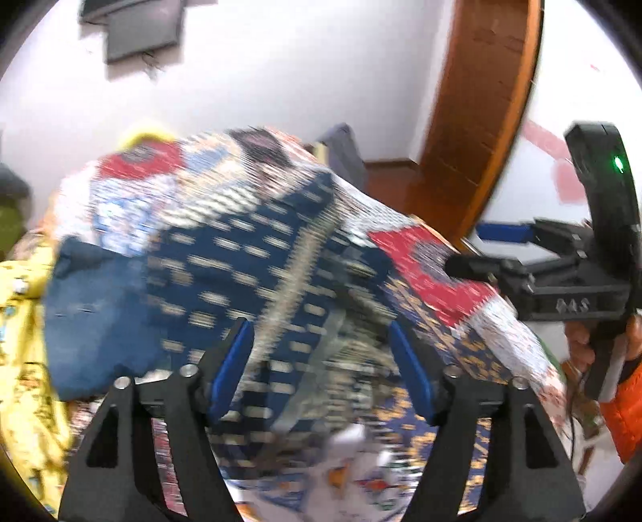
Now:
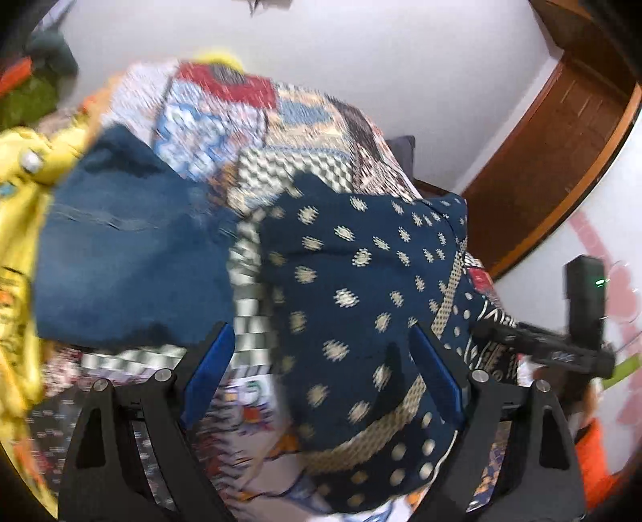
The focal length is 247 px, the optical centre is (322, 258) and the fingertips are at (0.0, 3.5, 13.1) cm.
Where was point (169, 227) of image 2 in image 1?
[120, 298]
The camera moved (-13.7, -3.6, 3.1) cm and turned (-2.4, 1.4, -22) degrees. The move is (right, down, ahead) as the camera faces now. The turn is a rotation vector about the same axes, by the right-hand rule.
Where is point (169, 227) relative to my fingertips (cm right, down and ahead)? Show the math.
Match in image 1: (120, 298)
Lens distortion: too large to triangulate
Depth by eye ~ 24.3 cm
Right of the camera ~ -17.5 cm
Down from the camera ~ -3.5 cm
Offset = (right, down, depth) - fingertips = (-17.5, -3.5, 24.3) - (0.0, 3.5, 13.1) = (-17.5, -7.0, 11.2) cm
Is that point where the fingertips would close? no
